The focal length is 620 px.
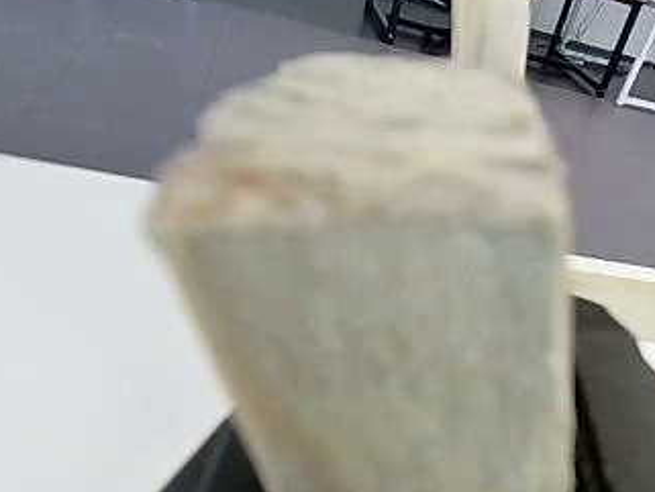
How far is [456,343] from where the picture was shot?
51 mm

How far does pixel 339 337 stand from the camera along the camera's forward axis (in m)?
0.05

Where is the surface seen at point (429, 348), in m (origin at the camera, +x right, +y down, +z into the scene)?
(0.009, 0.009, 0.051)

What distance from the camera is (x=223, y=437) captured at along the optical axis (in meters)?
0.07

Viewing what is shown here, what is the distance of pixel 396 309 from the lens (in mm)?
51

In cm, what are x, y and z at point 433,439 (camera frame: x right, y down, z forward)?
(0.9, 1.7, 5.3)

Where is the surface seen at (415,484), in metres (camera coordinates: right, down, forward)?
(0.008, 0.022, 0.054)

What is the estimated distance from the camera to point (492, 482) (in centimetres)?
5.3

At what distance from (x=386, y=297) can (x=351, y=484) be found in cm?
1.8

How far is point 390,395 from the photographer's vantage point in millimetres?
52

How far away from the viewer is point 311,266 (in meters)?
0.05

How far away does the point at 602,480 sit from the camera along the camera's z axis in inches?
2.01

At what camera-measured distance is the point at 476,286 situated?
5.0cm
